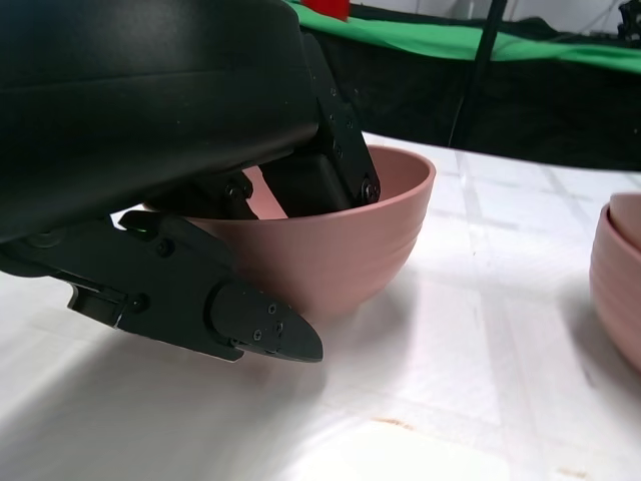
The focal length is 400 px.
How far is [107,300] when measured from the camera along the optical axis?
0.076 meters

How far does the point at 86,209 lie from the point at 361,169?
0.085 m

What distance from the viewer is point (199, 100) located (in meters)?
0.067

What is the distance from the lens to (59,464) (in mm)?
107

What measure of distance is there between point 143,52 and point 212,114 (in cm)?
1.4

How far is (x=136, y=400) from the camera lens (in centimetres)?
12.7

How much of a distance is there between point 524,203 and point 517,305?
0.156m

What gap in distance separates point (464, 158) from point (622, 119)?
459 mm

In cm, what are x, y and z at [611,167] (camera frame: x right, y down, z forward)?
(51.4, -13.2, 70.7)

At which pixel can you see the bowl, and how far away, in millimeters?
[342,261], 130 millimeters

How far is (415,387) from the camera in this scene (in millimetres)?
147

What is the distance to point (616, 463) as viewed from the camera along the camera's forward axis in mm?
130

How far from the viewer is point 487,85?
708 mm

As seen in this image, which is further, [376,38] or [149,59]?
[376,38]

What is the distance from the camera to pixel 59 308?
159 mm

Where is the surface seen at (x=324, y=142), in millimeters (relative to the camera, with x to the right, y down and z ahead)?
(-1, -28, 113)

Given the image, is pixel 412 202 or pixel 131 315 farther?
pixel 412 202
